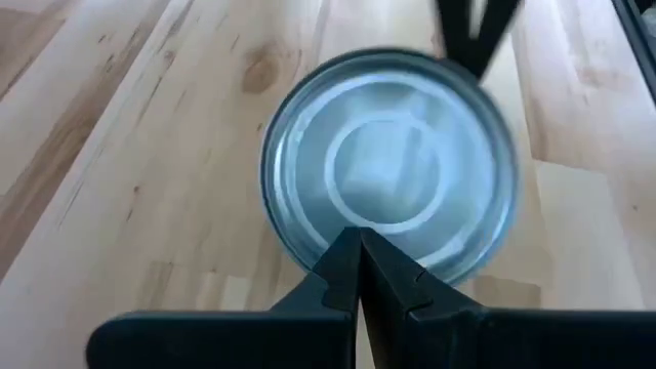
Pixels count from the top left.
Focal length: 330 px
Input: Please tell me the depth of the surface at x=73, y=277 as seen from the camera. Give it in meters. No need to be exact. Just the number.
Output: 0.11
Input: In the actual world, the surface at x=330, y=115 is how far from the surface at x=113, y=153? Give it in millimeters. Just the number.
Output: 88
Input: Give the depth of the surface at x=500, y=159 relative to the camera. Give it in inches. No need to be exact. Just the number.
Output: 5
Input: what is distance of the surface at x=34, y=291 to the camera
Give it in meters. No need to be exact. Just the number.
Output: 0.11
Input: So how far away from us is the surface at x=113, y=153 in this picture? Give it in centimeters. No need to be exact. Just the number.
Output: 13
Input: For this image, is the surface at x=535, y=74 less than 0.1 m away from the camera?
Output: no
